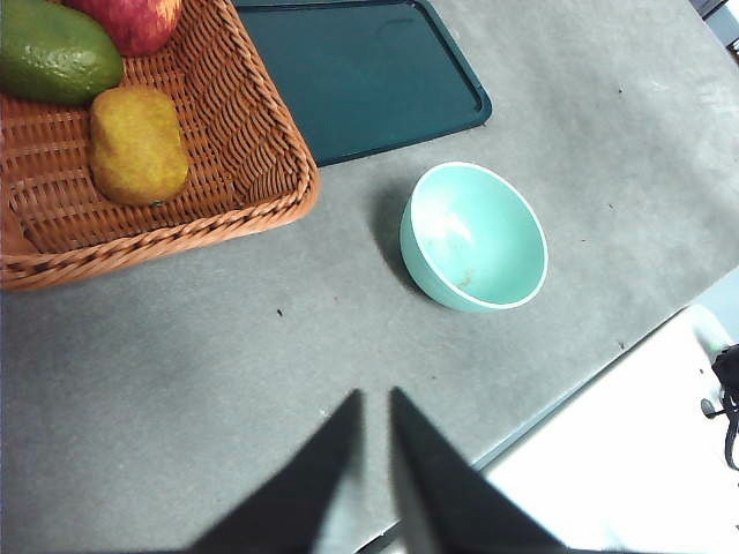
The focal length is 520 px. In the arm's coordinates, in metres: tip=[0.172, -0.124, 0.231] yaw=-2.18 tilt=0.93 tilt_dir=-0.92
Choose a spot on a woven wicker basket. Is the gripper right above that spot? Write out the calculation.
Woven wicker basket: pixel (249, 191)
Going straight down, the gripper lands at: (236, 505)
Offset right in the image ~ -0.021 m (as if seen from straight overhead; perspective puts the point's pixel right of the landing spot)
Offset up in the image ~ 0.194 m
Image right, in the arm's axes = (cos(yaw), sin(yaw)) = (cos(-2.18), sin(-2.18)) = (-0.572, -0.820)
Image up, in the arm's axes = (-sin(yaw), cos(yaw)) = (0.820, -0.572)
Move = offset right * image right + offset up * image up = -0.021 * (-0.572, -0.820) + 0.194 * (0.820, -0.572) = (0.171, -0.094) m
Goal = tip + move = (0.172, -0.124) + (0.171, -0.094) = (0.343, -0.218) m
Distance to move = sqrt(0.171**2 + (-0.094)**2) = 0.195 m
Lined up (within 0.02 m)? 0.195 >= 0.02, so no
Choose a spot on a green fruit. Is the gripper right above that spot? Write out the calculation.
Green fruit: pixel (52, 51)
Going straight down, the gripper lands at: (236, 505)
Offset right in the image ~ -0.142 m
Offset up in the image ~ 0.219 m
Image right, in the arm's axes = (cos(yaw), sin(yaw)) = (cos(-2.18), sin(-2.18)) = (-0.572, -0.820)
Image up, in the arm's axes = (-sin(yaw), cos(yaw)) = (0.820, -0.572)
Move = offset right * image right + offset up * image up = -0.142 * (-0.572, -0.820) + 0.219 * (0.820, -0.572) = (0.261, -0.009) m
Goal = tip + move = (0.172, -0.124) + (0.261, -0.009) = (0.433, -0.133) m
Distance to move = sqrt(0.261**2 + (-0.009)**2) = 0.261 m
Lined up (within 0.02 m)? 0.261 >= 0.02, so no
